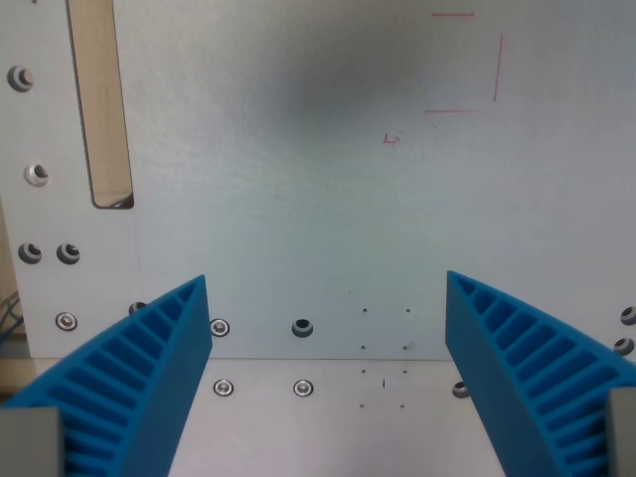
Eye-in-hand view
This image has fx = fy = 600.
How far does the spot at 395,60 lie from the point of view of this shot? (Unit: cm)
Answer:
40.9 cm
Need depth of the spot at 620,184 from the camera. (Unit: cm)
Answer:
44.6 cm
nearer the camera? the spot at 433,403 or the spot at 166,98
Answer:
the spot at 166,98
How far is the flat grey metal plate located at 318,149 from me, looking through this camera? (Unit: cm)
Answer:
43.0 cm
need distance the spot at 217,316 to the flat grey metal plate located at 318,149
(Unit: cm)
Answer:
15.8 cm
